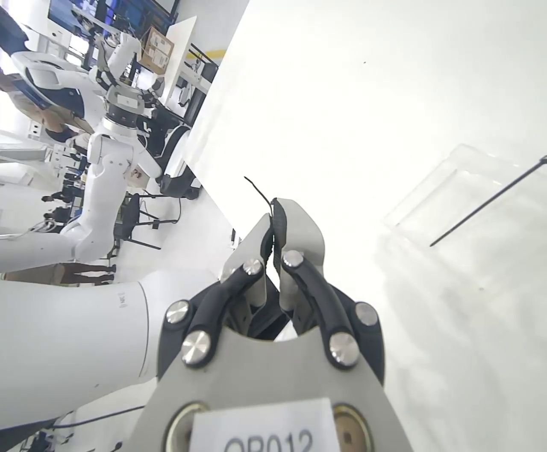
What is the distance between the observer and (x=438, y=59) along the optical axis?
22.2 cm

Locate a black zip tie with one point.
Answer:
[256, 188]

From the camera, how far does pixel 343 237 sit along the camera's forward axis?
0.846ft

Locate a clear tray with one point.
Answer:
(442, 197)

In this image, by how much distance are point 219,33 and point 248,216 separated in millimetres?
3083

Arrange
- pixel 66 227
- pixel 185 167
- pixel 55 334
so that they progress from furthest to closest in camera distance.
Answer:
pixel 185 167, pixel 66 227, pixel 55 334

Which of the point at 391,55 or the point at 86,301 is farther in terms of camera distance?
the point at 86,301

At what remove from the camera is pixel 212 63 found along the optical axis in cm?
219.1

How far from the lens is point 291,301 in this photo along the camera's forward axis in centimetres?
9.1

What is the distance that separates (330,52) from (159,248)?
2.964 m

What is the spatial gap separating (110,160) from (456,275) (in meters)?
0.700

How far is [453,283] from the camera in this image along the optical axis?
0.181 metres

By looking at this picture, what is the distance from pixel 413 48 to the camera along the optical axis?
24.2cm

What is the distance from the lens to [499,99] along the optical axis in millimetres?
182

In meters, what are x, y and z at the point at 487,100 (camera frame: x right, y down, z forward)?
(0.208, -0.116, 0.188)

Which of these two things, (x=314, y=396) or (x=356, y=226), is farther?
(x=356, y=226)

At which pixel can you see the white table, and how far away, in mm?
(342, 85), 303 mm

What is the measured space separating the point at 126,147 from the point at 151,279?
35.0cm

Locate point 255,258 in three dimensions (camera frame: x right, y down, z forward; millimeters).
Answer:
(-9, 19, 89)

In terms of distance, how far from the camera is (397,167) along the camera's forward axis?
231 millimetres
